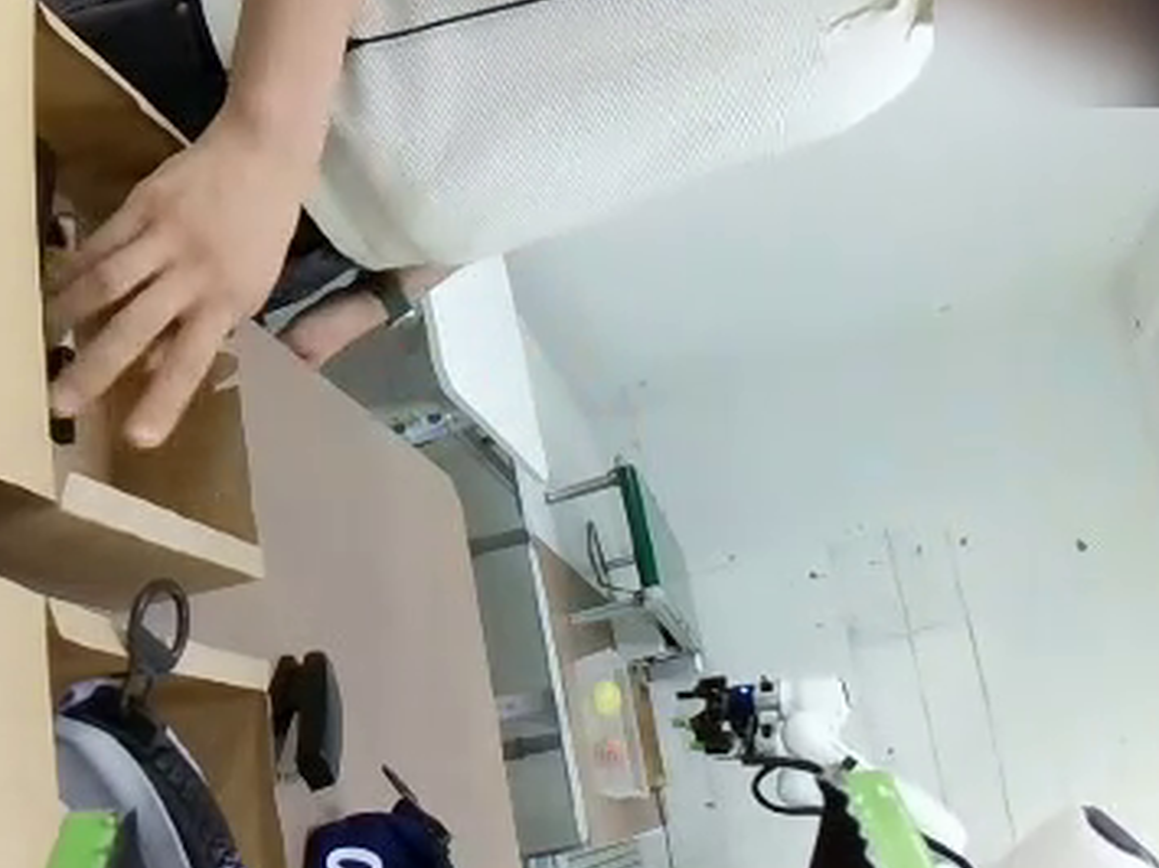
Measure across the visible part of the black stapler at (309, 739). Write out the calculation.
Physical span: about 8.9 cm
Opposite edges: (301, 657), (314, 791)
Span in pixels = sqrt((314 - 301)^2 + (791 - 657)^2) = 135 px
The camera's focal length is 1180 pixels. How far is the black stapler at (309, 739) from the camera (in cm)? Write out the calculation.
Distance from the camera = focal length * physical span / span in pixels = 1180 * 8.9 / 135 = 77.8 cm
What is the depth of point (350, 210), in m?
0.957
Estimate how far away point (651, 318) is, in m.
3.700
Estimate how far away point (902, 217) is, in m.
3.252
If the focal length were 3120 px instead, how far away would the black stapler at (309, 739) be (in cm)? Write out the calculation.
Distance from the camera = focal length * physical span / span in pixels = 3120 * 8.9 / 135 = 205.7 cm
